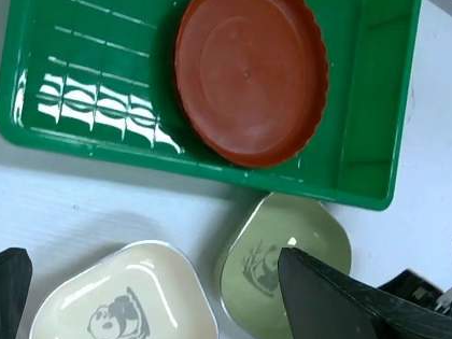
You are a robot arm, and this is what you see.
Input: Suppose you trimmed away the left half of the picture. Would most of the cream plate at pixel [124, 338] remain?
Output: no
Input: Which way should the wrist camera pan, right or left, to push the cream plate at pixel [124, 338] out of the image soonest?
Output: right
